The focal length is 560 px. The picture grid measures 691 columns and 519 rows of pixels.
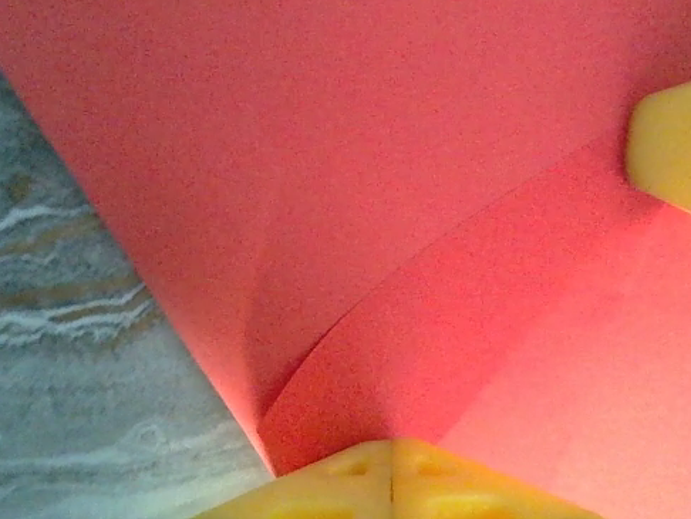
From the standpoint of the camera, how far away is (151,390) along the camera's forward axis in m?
0.072

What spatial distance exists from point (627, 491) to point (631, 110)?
0.272 feet

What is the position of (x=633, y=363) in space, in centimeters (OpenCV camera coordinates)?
(5.8, 2.1, 10.8)

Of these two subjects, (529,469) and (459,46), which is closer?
(459,46)

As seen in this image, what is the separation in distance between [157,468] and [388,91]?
2.32 inches

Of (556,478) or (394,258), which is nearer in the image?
(394,258)

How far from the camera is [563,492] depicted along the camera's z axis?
4.38 inches

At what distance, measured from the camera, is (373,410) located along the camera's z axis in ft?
0.281

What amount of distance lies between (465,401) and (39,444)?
63mm

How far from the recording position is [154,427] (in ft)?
0.241

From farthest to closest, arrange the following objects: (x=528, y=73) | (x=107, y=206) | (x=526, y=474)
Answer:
(x=526, y=474), (x=528, y=73), (x=107, y=206)

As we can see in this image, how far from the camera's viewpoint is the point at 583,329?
0.101m

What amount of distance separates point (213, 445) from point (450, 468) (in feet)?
0.109

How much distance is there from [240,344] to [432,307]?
0.030m

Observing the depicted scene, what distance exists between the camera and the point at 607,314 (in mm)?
102

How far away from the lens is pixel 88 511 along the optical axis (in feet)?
0.236

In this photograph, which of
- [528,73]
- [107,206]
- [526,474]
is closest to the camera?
[107,206]

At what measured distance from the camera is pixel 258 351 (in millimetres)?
75

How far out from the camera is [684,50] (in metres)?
0.096

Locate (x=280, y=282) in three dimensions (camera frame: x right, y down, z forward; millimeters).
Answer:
(-8, 3, 74)

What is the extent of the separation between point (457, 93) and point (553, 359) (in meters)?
0.052

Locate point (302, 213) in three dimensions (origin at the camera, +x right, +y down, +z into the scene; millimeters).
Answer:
(-5, -6, 72)
